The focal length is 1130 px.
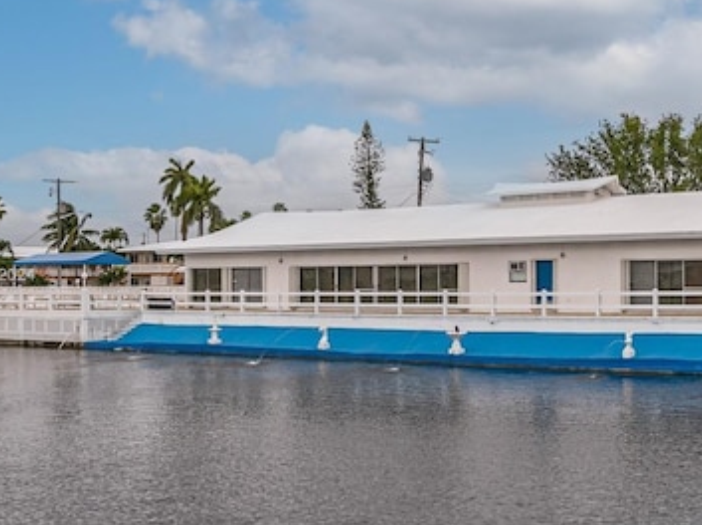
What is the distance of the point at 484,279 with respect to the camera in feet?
130

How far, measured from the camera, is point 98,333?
148 feet

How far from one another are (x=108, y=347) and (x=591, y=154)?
3936 cm

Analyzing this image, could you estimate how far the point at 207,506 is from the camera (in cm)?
1415

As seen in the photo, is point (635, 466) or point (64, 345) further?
point (64, 345)

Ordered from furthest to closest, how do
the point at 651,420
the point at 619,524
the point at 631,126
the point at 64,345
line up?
the point at 631,126
the point at 64,345
the point at 651,420
the point at 619,524

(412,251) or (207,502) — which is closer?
(207,502)

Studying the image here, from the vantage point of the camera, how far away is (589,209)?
4105 cm

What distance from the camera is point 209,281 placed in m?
47.5

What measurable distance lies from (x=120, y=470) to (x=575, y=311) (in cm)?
2245

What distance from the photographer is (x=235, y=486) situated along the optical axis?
15.4m

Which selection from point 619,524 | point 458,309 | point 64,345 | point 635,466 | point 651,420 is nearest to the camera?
point 619,524

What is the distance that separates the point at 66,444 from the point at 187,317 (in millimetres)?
23643

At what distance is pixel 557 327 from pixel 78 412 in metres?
16.1

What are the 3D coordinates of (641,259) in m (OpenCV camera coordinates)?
(9.37, -0.10, 36.11)

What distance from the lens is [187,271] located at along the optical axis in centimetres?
4786

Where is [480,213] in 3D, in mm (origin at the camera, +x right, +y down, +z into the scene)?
(5089, -1914, 44398)

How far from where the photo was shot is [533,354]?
33177mm

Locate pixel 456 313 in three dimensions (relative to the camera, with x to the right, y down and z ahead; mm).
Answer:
(3630, 1748, 38835)

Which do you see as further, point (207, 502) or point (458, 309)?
point (458, 309)

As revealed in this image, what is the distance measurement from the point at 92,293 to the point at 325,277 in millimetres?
10553

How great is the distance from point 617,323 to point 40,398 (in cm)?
1667

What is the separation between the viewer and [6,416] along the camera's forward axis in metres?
23.8
